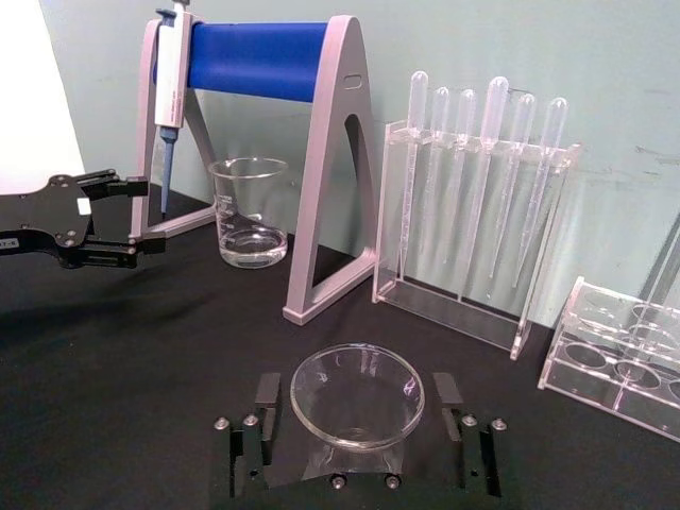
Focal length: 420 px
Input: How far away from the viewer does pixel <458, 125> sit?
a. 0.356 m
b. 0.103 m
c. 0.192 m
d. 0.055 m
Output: a.
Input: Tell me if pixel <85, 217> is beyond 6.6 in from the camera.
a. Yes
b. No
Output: a.
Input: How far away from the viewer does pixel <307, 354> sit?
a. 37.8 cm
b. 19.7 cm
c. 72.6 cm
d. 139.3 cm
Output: a.
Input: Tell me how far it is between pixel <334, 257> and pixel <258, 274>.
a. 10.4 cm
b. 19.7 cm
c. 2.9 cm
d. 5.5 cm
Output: a.
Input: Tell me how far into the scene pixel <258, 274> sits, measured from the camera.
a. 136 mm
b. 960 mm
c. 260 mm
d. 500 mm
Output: d.
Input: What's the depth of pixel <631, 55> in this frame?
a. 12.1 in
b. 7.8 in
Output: a.
